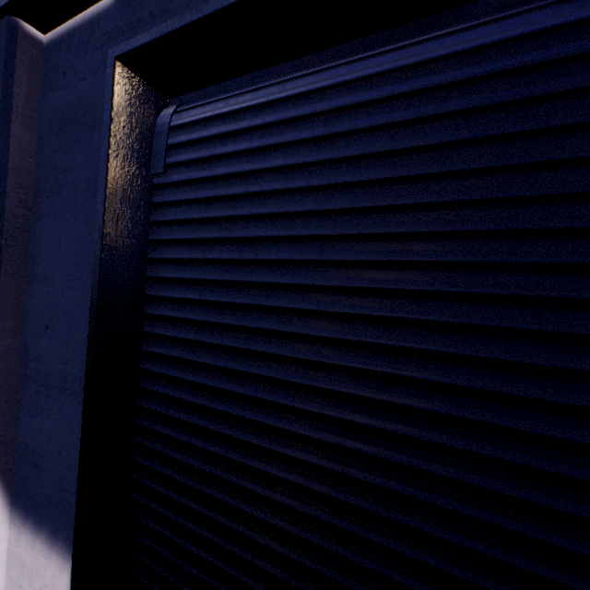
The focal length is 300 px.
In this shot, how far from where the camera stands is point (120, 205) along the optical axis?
6.51 ft

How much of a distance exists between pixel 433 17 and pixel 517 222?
1.14 meters

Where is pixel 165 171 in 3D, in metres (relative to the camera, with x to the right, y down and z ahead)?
(-0.93, -0.89, 2.12)

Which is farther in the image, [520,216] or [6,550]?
[6,550]

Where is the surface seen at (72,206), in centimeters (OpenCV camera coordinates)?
(-161, -64, 213)

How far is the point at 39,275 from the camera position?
230 cm

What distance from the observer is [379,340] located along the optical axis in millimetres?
1447

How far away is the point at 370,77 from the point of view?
1.51 meters

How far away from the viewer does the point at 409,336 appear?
139 cm

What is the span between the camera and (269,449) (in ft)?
5.56

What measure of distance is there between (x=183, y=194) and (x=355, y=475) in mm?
2017

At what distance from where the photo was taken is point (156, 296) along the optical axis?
7.02ft

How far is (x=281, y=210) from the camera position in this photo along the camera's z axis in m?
1.71

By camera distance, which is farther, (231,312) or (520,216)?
(231,312)

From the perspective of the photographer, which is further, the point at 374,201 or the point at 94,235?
the point at 94,235

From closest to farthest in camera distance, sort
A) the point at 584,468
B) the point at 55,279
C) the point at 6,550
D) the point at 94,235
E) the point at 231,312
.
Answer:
the point at 584,468, the point at 231,312, the point at 94,235, the point at 55,279, the point at 6,550

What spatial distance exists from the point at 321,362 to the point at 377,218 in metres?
0.80

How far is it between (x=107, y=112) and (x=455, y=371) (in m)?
2.53

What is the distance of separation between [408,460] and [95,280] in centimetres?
209

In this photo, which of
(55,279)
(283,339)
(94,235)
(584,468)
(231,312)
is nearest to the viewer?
(584,468)

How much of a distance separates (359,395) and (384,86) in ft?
5.10

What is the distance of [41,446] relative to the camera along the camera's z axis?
221 centimetres

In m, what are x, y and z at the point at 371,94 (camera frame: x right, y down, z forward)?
(0.39, -1.02, 1.50)
